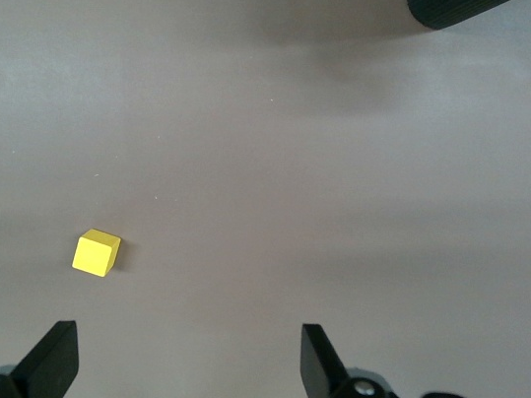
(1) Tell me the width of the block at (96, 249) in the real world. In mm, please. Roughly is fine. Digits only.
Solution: 56
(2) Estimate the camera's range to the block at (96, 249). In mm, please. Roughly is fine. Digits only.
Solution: 548
